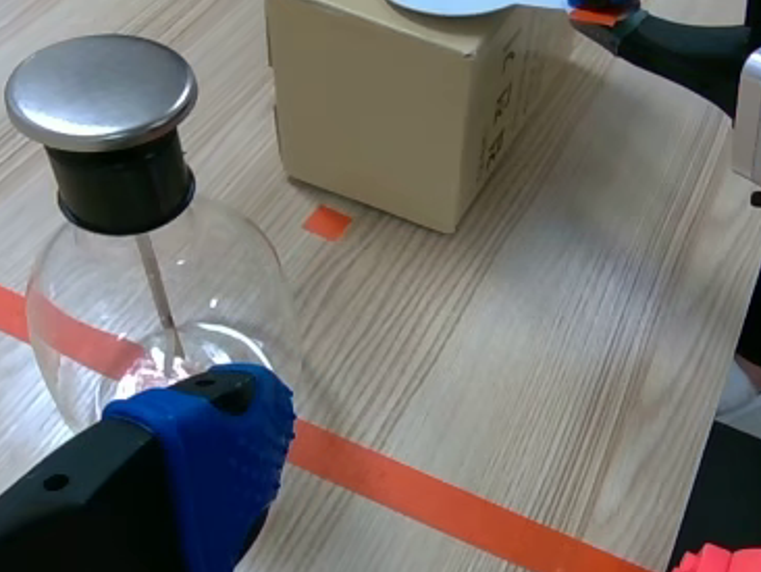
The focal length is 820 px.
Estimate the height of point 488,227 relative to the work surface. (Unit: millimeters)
0
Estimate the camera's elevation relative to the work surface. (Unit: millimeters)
296
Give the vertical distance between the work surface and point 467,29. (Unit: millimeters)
104
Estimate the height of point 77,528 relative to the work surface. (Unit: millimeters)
218
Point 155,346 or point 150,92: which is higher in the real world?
point 150,92
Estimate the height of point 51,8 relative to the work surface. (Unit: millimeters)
0
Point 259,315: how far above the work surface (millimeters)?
64
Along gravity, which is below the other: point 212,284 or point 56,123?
point 212,284
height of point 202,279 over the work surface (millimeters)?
87
